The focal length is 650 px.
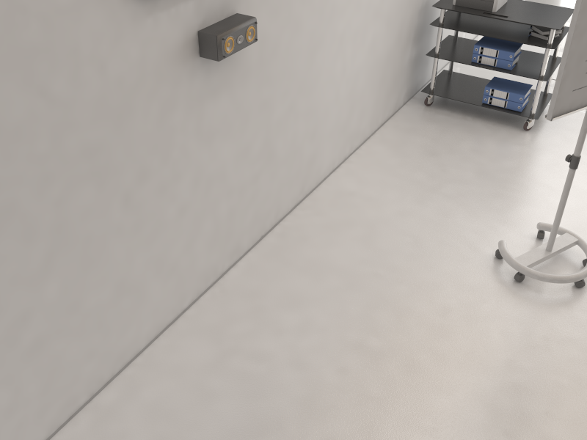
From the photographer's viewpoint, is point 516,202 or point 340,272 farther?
point 516,202

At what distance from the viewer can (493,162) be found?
4.77 metres

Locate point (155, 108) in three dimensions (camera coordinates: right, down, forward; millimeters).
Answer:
(-583, -472, 2754)

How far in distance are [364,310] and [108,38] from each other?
1.90m

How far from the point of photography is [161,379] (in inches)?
121

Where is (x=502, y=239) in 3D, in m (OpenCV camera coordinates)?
(1.30, 0.12, 4.00)

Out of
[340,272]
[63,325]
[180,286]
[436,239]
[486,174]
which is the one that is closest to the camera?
[63,325]

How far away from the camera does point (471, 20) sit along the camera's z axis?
205 inches

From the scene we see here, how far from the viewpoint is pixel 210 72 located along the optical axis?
9.90 ft

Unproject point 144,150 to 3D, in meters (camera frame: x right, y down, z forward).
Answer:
(-0.63, -0.29, 2.78)

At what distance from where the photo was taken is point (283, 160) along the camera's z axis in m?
3.92

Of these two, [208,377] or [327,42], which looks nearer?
[208,377]

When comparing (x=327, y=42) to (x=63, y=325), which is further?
(x=327, y=42)

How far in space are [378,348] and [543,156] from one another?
2433 millimetres

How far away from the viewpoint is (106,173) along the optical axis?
262cm

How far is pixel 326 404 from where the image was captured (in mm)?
2970

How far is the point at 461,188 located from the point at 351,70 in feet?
3.64

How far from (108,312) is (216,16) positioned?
141 centimetres

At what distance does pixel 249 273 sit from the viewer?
372 centimetres

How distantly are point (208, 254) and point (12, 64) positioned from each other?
1.62 meters

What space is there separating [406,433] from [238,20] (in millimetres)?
1988

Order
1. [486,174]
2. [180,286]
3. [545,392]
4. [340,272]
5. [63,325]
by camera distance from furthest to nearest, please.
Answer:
[486,174] → [340,272] → [180,286] → [545,392] → [63,325]

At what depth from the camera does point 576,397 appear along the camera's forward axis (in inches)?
118
